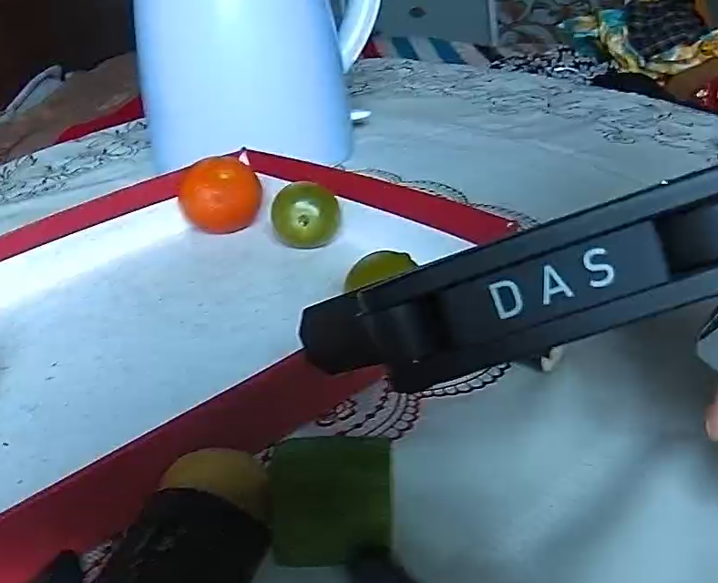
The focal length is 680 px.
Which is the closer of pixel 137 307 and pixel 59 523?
pixel 59 523

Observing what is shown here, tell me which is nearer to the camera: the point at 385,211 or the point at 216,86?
the point at 385,211

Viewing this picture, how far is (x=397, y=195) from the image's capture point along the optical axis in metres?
0.320

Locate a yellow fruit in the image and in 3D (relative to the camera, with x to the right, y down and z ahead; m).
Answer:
(216, 478), at (-0.035, 0.046, 0.160)

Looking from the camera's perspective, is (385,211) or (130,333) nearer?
(130,333)

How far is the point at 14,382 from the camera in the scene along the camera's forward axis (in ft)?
0.813

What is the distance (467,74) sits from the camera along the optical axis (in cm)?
77.7

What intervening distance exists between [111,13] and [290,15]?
197.5cm

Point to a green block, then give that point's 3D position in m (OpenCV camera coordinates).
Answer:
[332,500], at (-0.006, 0.048, 0.154)

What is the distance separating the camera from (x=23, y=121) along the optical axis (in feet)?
3.668

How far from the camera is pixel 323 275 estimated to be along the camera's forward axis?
1.025 ft

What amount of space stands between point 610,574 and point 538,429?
6.2 cm

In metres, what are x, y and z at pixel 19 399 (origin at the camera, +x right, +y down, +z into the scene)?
(-0.130, 0.040, 0.237)

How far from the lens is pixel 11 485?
19.4 centimetres

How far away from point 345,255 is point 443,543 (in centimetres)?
18.0

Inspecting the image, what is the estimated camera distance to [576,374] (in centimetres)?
23.9

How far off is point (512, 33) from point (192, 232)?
346.8 cm

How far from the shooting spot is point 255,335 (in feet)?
0.881

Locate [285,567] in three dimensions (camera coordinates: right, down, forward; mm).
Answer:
(-17, 69, 163)
